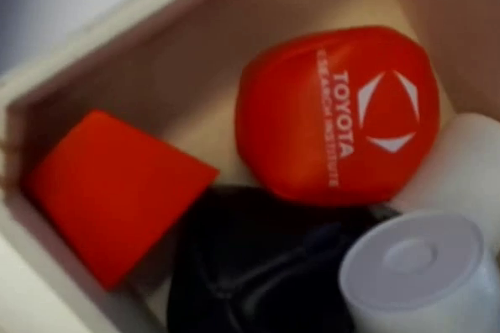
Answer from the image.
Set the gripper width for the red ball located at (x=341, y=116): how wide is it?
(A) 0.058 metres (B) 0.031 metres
A

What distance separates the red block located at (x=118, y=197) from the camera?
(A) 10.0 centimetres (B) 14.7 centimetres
B

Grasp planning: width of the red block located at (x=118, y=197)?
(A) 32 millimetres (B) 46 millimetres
A

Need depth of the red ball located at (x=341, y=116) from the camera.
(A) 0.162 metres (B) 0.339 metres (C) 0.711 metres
A

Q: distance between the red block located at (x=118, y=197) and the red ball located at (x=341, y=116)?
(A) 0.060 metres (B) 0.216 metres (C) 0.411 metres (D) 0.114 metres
A

